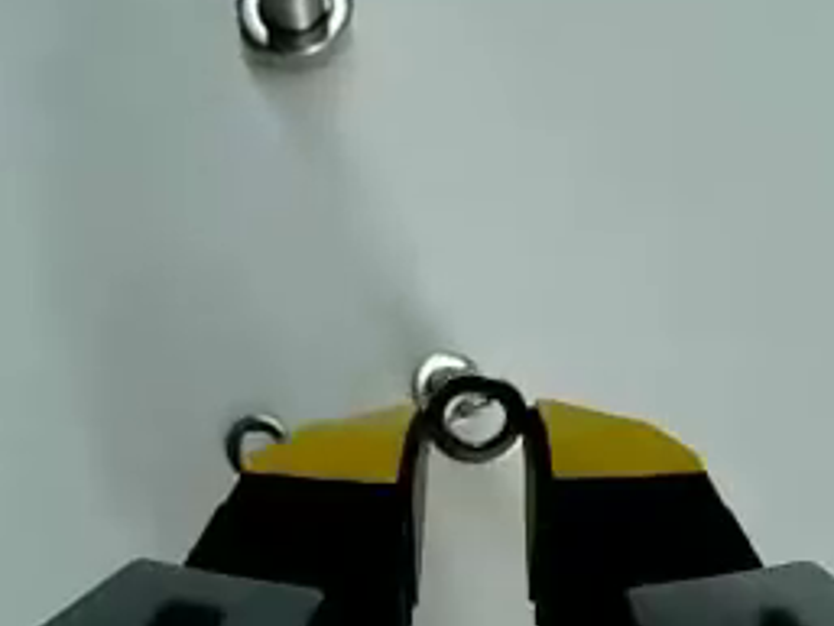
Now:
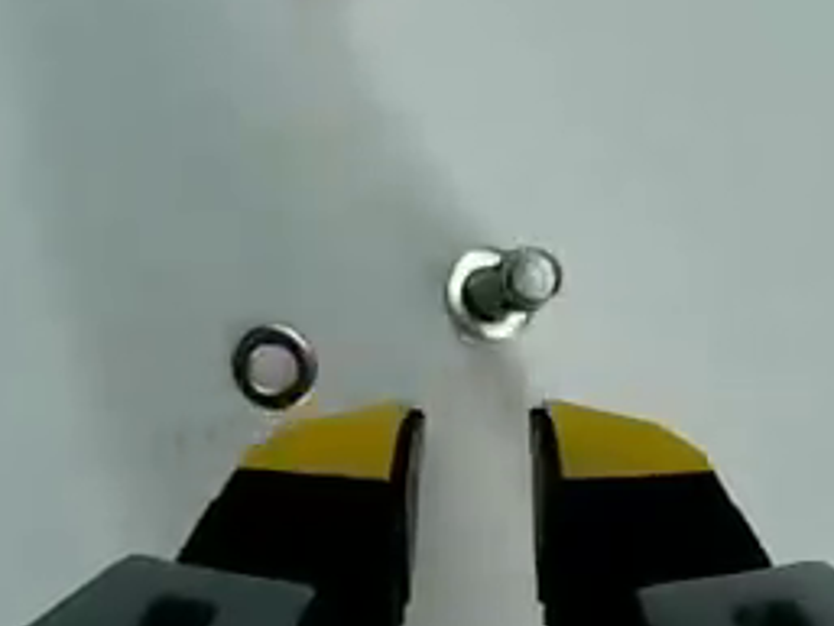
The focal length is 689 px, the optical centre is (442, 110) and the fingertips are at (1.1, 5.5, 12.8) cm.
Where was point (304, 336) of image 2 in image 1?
[288, 423]
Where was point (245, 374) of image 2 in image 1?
[236, 453]
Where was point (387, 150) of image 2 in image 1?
[376, 276]
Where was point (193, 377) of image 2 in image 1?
[189, 452]
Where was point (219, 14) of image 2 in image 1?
[227, 153]
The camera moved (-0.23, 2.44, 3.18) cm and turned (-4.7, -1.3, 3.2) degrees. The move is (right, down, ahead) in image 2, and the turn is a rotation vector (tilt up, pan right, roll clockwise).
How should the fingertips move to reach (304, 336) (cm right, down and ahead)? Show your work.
Same point in image 1: (288, 423)
Lens distortion: too large to triangulate
Estimated depth ≈ 14.9 cm
Right of the camera ≈ -3.2 cm
Down from the camera ≈ 5.2 cm
From the fingertips = (right, down, depth) − fingertips = (-3.2, 5.2, 14.9) − (1.1, 5.5, 12.8) = (-4.3, -0.3, 2.1) cm
Between the fingers? no
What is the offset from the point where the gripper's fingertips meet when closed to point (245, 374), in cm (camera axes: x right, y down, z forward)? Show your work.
Same point in image 1: (236, 453)
Lens distortion: too large to triangulate
Estimated depth ≈ 14.5 cm
Right of the camera ≈ -4.5 cm
Down from the camera ≈ 6.1 cm
From the fingertips = (right, down, depth) − fingertips = (-4.5, 6.1, 14.5) − (1.1, 5.5, 12.8) = (-5.6, 0.6, 1.7) cm
Between the fingers? no
